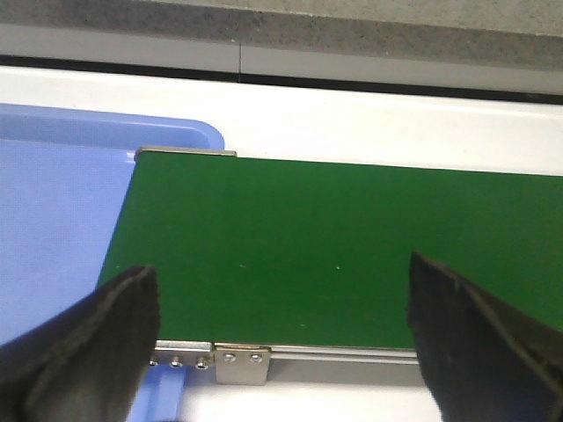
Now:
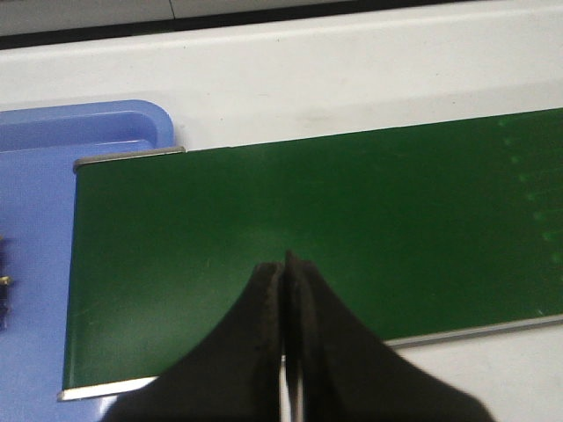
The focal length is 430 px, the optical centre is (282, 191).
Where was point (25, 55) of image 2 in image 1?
[106, 78]
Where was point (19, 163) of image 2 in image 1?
[79, 156]
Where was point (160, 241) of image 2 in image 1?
[202, 222]
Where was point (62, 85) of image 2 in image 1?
[132, 105]
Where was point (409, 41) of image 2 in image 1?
[441, 122]
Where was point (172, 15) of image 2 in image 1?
[238, 70]
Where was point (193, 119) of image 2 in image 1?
[240, 148]
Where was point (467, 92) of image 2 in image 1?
[492, 169]
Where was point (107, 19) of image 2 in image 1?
[183, 62]
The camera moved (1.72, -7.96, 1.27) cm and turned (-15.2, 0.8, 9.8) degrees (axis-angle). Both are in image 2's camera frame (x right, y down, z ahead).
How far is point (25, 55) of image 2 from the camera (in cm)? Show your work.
In image 1: (106, 78)
Lens distortion: small
With the camera's turn undone = (106, 78) rotated by (15.2, -0.8, -9.8) degrees = (51, -19)
Shift in y = -19 - 55 = -74 px
Pixels from centre = -19 - 191 = -210 px
Depth = (focal length * move down - pixels from centre * move ahead) / shift = (430 * (-7.96) - (-210) * 1.27) / (-74) = (-3422.8 - (-266.7)) / (-74) = -3156.1 / (-74) = 42.6 cm
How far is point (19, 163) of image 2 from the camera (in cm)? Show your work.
In image 1: (79, 156)
Lens distortion: small
With the camera's turn undone = (79, 156) rotated by (15.2, -0.8, -9.8) degrees = (48, 74)
Shift in y = 74 - 163 = -89 px
Pixels from centre = 74 - 191 = -117 px
Depth = (focal length * move down - pixels from centre * move ahead) / shift = (430 * (-7.96) - (-117) * 1.27) / (-89) = (-3422.8 - (-148.59)) / (-89) = -3274.21 / (-89) = 36.8 cm
